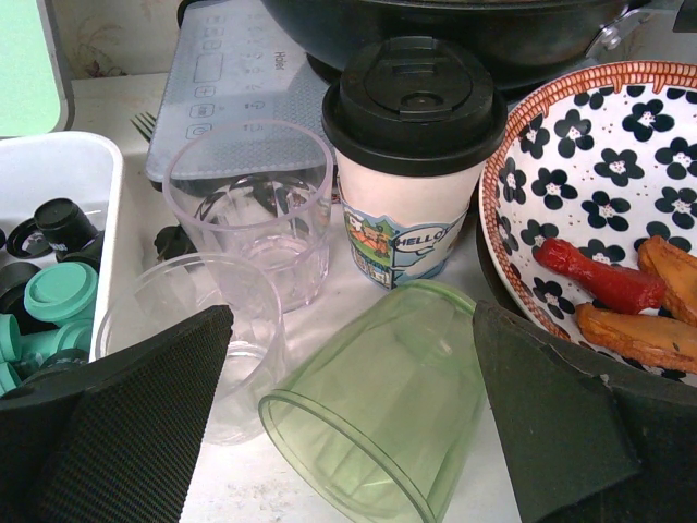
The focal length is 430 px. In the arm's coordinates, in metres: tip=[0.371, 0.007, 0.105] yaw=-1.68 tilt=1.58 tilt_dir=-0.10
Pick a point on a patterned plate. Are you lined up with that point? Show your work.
Patterned plate: pixel (591, 169)
Spot straight below the gripper: (342, 375)
Offset right in the picture ~ 0.151 m
Offset up in the picture ~ 0.130 m
Picture right, in the arm's axes = (cos(yaw), sin(yaw)) = (cos(-1.68), sin(-1.68)) = (-0.109, -0.994)
Picture up, in the arm's axes = (-sin(yaw), cos(yaw)) = (0.994, -0.109)
Move = offset right * picture right + offset up * picture up = 0.151 * (-0.109, -0.994) + 0.130 * (0.994, -0.109) = (0.113, -0.164) m
Goal = tip + move = (0.371, 0.007) + (0.113, -0.164) = (0.484, -0.157) m
Distance to move = sqrt(0.113**2 + (-0.164)**2) = 0.199 m
Lined up (within 0.02 m)? 0.199 >= 0.02, so no
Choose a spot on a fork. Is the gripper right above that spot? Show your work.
Fork: pixel (144, 122)
Spot straight below the gripper: (342, 375)
Offset right in the picture ~ -0.182 m
Offset up in the picture ~ 0.254 m
Picture right, in the arm's axes = (cos(yaw), sin(yaw)) = (cos(-1.68), sin(-1.68)) = (-0.109, -0.994)
Picture up, in the arm's axes = (-sin(yaw), cos(yaw)) = (0.994, -0.109)
Move = offset right * picture right + offset up * picture up = -0.182 * (-0.109, -0.994) + 0.254 * (0.994, -0.109) = (0.272, 0.153) m
Goal = tip + move = (0.371, 0.007) + (0.272, 0.153) = (0.643, 0.160) m
Distance to move = sqrt(0.272**2 + 0.153**2) = 0.312 m
Lined up (within 0.02 m)? 0.312 >= 0.02, so no
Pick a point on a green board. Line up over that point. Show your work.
Green board: pixel (35, 108)
Spot straight below the gripper: (342, 375)
Offset right in the picture ~ -0.209 m
Offset up in the picture ~ 0.180 m
Picture right, in the arm's axes = (cos(yaw), sin(yaw)) = (cos(-1.68), sin(-1.68)) = (-0.109, -0.994)
Picture up, in the arm's axes = (-sin(yaw), cos(yaw)) = (0.994, -0.109)
Move = offset right * picture right + offset up * picture up = -0.209 * (-0.109, -0.994) + 0.180 * (0.994, -0.109) = (0.202, 0.188) m
Goal = tip + move = (0.371, 0.007) + (0.202, 0.188) = (0.573, 0.195) m
Distance to move = sqrt(0.202**2 + 0.188**2) = 0.276 m
Lined up before the move (within 0.02 m)? 0.276 >= 0.02, so no
